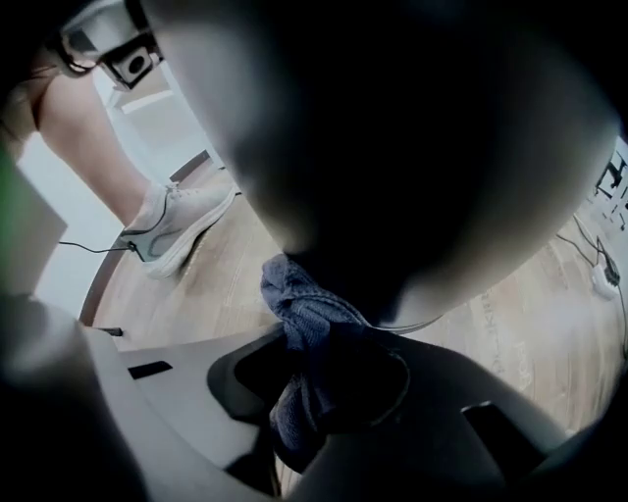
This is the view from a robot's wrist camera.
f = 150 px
Can you tell me whether the bunched dark blue woven cloth at <298, 320> or the spot at <235, 266> is closer to the camera? -> the bunched dark blue woven cloth at <298, 320>
Depth reading at the spot at <226, 239>? (Unit: cm) -> Roughly 26.7 cm.
Which is farther out, the spot at <188, 163> or the spot at <203, 284>? -> The spot at <188, 163> is deeper.
Depth ordering question: the spot at <254, 317> in front of the spot at <315, 281> relative to the camera? -> No
